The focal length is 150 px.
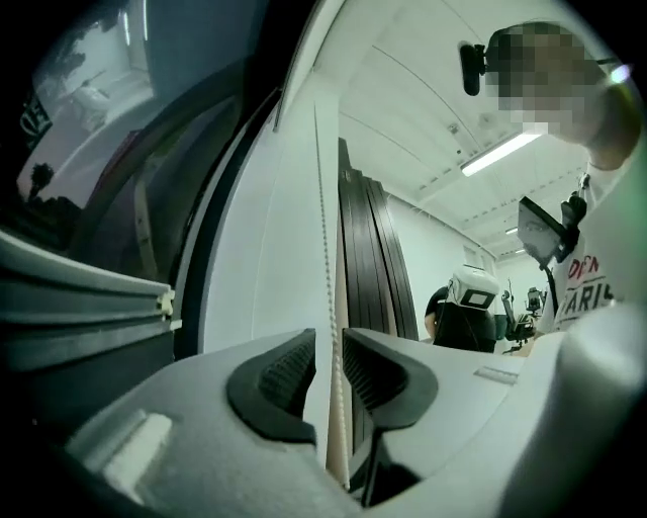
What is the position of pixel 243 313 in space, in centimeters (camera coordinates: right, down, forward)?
(-14.3, 10.0, 24.2)

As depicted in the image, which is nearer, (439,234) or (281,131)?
(281,131)

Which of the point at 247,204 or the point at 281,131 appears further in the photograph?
the point at 281,131

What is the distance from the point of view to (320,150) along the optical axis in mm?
419

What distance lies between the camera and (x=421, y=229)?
2255 millimetres

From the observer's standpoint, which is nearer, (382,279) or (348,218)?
(348,218)

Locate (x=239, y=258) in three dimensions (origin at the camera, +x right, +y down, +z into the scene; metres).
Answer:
(-0.159, 0.004, 0.263)

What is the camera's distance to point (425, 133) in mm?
1230

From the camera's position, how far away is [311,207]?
0.350 meters

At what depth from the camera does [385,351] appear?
0.064m

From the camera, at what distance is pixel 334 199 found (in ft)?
1.261

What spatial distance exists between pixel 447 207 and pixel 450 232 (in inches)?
23.82

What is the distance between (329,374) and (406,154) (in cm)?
225.6

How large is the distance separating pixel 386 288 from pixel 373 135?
1.748 m

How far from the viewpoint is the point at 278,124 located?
0.387 metres

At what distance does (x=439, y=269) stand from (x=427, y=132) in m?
2.019

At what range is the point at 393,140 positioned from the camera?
1418mm
